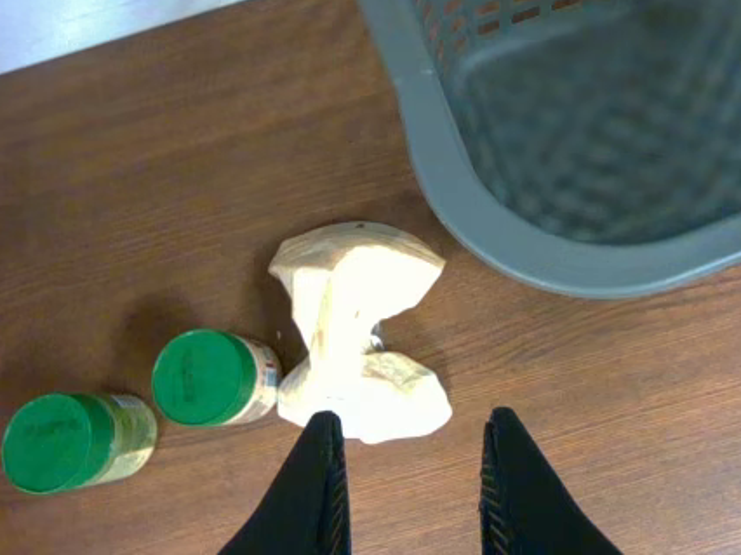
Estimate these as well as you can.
Question: teleop here, will the container at (82, 435) fit between the pads at 3 cm open?
Answer: no

Question: Checking: how far is the container at (82, 435) from my camera right now? Round it.
Answer: about 38 cm

